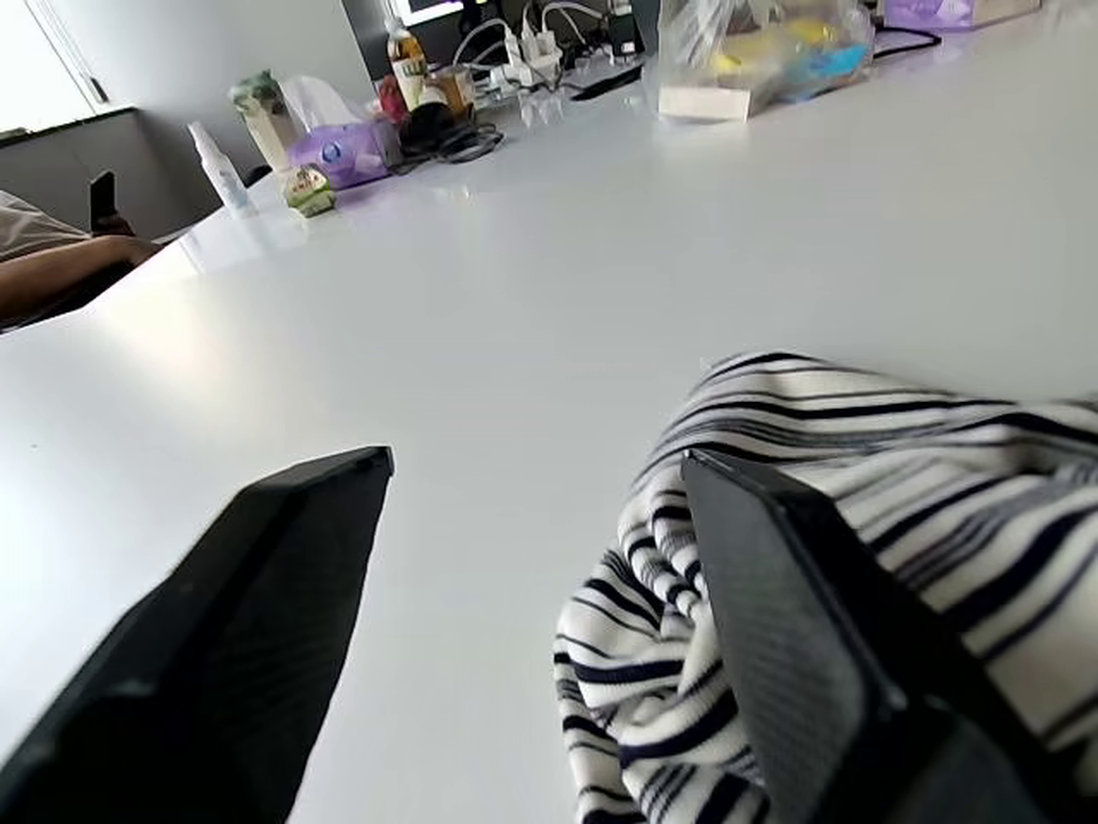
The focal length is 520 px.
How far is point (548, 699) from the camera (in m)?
0.124
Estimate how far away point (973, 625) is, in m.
0.107
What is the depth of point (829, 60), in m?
0.472
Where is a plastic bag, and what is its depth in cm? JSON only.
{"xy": [733, 55], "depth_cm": 45.4}
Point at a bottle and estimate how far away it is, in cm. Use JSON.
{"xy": [405, 52], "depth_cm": 87.1}
